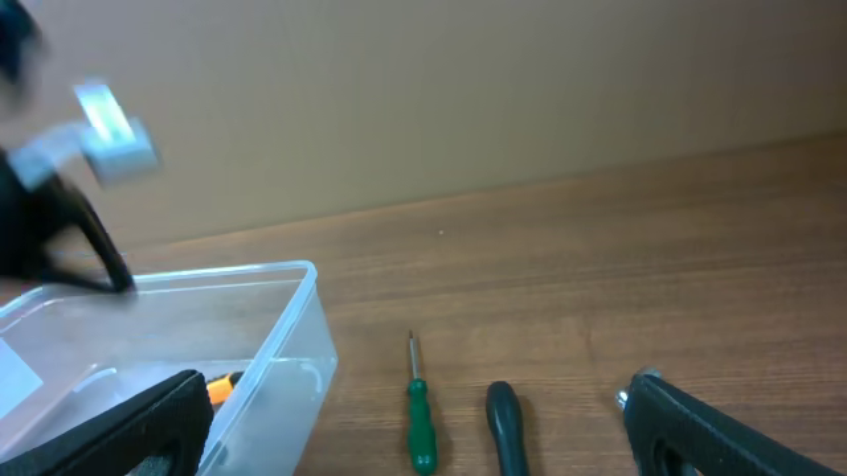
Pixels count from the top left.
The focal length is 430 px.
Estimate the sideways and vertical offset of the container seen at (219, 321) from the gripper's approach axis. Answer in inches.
Left: 7.1 in, down: 6.2 in.
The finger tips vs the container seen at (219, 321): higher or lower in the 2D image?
Lower.
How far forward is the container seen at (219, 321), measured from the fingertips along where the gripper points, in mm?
242 mm.
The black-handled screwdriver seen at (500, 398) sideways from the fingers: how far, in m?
Right: 0.054 m.
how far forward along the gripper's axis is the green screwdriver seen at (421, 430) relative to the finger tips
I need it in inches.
5.2 in.
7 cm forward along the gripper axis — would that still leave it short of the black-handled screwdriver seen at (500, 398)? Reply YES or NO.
YES.
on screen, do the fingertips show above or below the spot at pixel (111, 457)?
Above.
